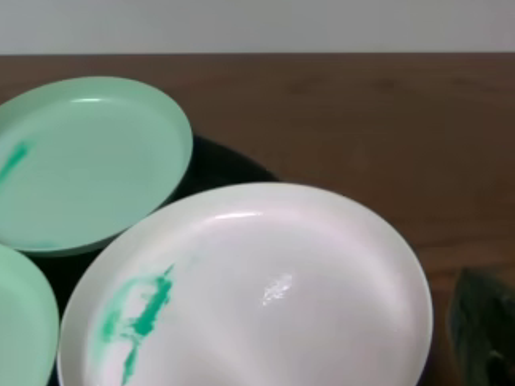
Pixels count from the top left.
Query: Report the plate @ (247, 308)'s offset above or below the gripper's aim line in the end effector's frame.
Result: Down 13.9 cm.
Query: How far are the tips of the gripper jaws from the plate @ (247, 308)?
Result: 20.3 cm.
